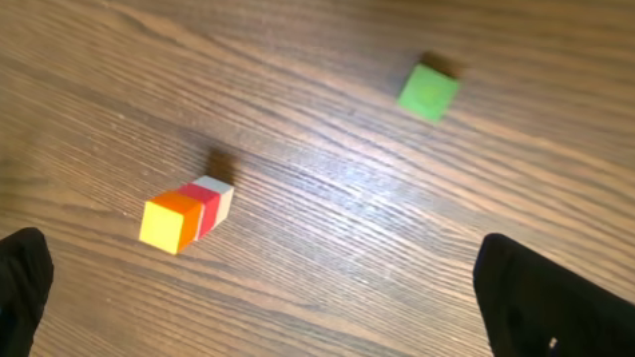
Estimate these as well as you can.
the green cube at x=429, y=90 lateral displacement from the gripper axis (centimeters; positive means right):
9
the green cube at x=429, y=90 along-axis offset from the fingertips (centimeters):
17
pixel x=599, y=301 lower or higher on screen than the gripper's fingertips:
lower
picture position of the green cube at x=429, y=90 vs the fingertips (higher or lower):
higher
